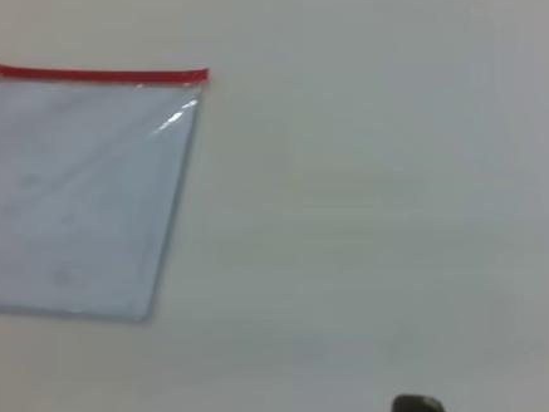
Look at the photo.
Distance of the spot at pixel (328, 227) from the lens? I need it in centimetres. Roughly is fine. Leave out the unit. 57
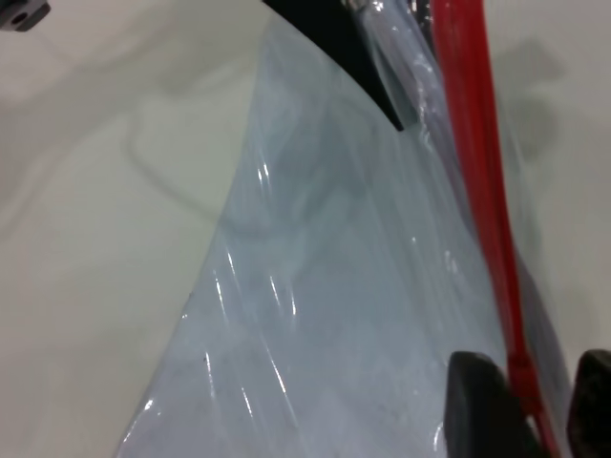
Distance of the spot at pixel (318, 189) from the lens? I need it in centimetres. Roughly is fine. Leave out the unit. 29
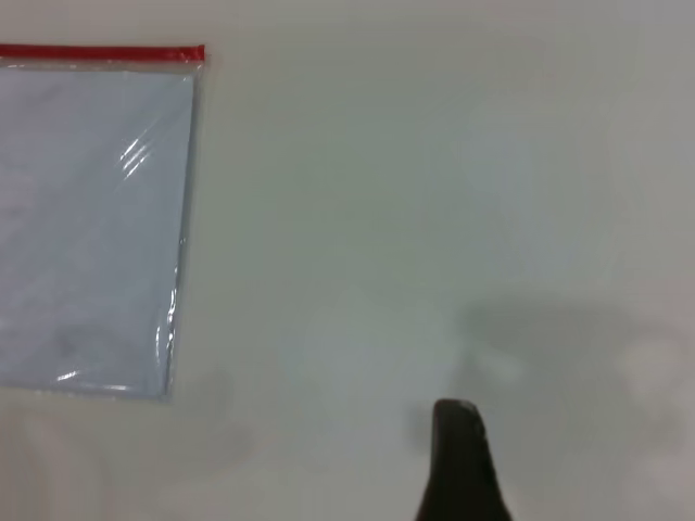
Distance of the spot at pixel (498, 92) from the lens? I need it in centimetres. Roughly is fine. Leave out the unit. 44
